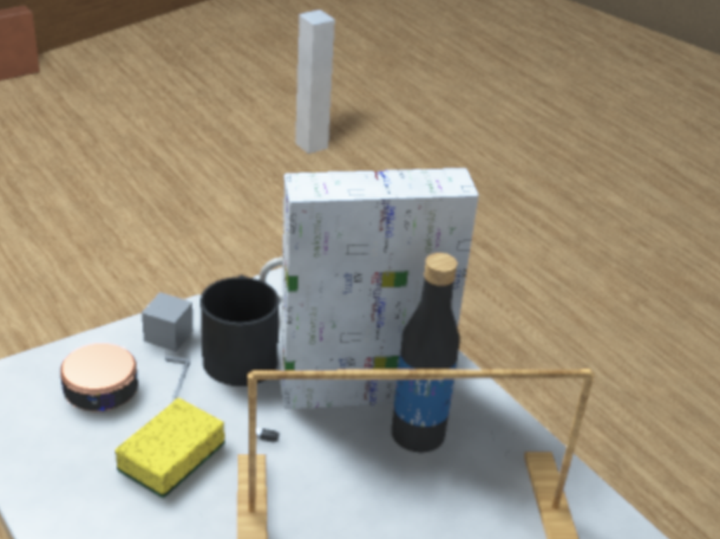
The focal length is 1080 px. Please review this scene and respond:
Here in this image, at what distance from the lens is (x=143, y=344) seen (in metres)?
1.279

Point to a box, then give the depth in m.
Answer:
[363,272], 1.107 m

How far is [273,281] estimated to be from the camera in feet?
4.584

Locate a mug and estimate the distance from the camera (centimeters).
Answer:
[238, 340], 118.9 centimeters

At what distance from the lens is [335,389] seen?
119.5cm

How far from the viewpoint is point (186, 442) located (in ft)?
3.622

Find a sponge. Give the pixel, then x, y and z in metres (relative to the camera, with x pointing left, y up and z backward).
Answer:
[170,448], at (0.194, -0.183, -1.096)

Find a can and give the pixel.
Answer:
[99, 376]

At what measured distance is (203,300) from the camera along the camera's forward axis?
1.221 meters

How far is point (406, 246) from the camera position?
1.097 m

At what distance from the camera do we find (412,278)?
1.121m

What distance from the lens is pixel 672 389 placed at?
7.990ft
